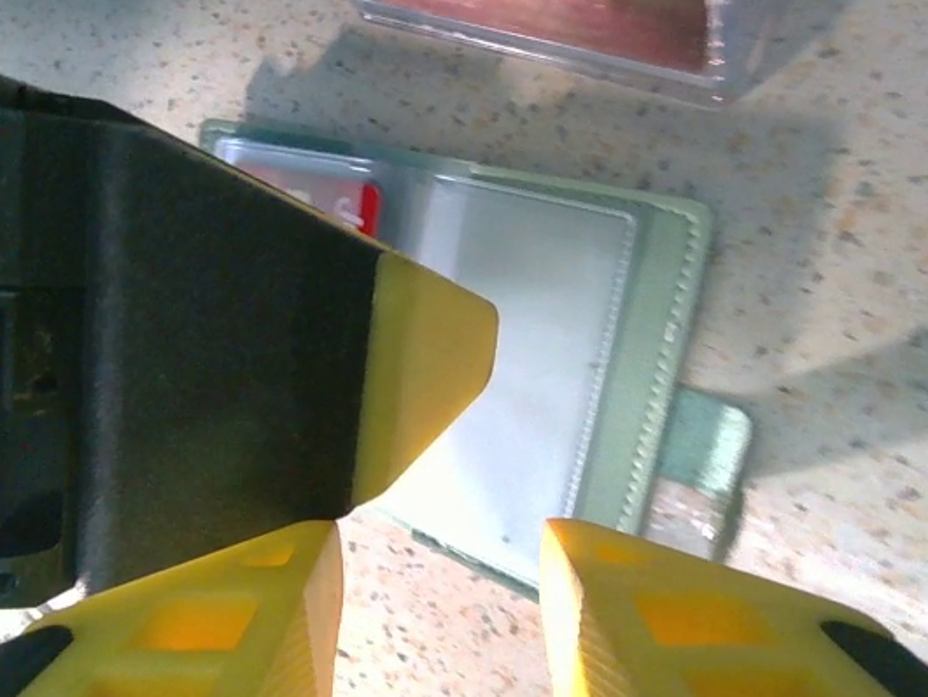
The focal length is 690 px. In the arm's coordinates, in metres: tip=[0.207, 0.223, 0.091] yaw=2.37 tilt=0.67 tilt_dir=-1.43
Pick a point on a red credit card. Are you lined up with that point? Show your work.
Red credit card: at (351, 200)
Going straight down, the gripper lands at: (624, 424)
Gap right in the picture ≈ -0.069 m
Gap up in the picture ≈ 0.055 m
Picture right, in the arm's axes = (cos(yaw), sin(yaw)) = (cos(2.37), sin(2.37)) = (-0.717, 0.697)
Picture up, in the arm's axes = (-sin(yaw), cos(yaw)) = (-0.697, -0.717)
Move = gap right × picture right + gap up × picture up = -0.069 × (-0.717, 0.697) + 0.055 × (-0.697, -0.717) = (0.011, -0.088) m
Target = tip + move = (0.207, 0.223) + (0.011, -0.088) = (0.218, 0.135) m
Length of the move = √(0.011² + (-0.088)²) = 0.089 m
Lined up (within 0.02 m)? 0.089 ≥ 0.02, so no
